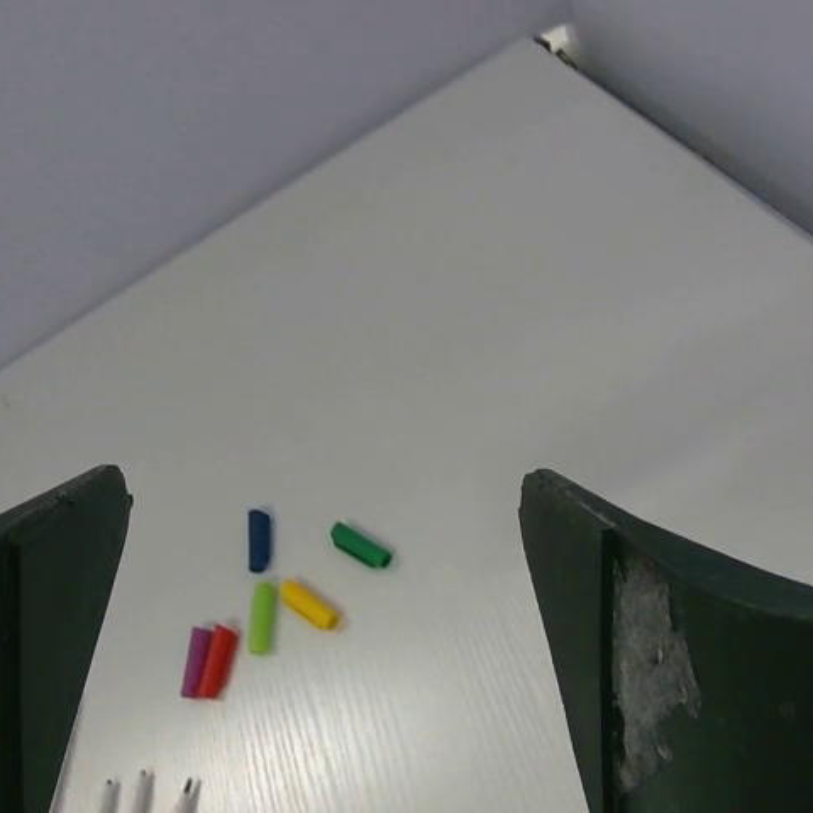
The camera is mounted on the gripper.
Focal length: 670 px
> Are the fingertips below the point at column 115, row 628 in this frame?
No.
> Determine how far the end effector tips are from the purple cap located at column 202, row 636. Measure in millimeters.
298 millimeters.
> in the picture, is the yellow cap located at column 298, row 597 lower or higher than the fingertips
Lower.
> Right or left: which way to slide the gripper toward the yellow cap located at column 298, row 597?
Left.
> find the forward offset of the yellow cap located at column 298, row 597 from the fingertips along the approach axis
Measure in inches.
3.0 inches.
